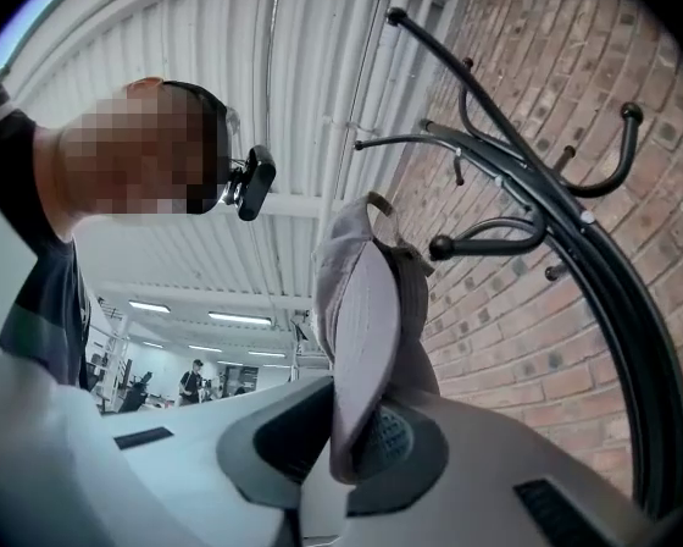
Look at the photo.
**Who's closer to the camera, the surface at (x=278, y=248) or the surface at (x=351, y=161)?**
the surface at (x=351, y=161)

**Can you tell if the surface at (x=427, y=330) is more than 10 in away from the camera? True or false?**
true

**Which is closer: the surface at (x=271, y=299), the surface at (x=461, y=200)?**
the surface at (x=461, y=200)

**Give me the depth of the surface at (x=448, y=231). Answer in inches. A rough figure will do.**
about 27 in

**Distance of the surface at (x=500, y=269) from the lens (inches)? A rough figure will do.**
about 17 in

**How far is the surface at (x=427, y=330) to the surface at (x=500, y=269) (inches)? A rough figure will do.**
about 16 in

